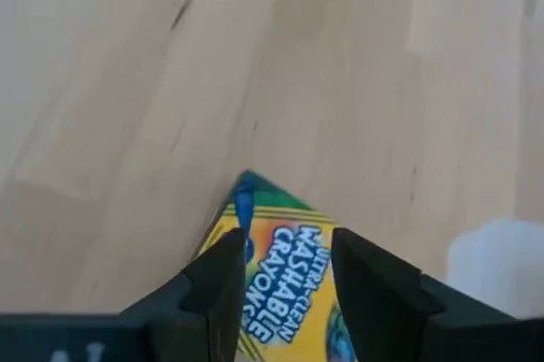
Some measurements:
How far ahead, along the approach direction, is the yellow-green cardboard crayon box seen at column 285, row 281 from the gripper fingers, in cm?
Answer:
2.7 centimetres
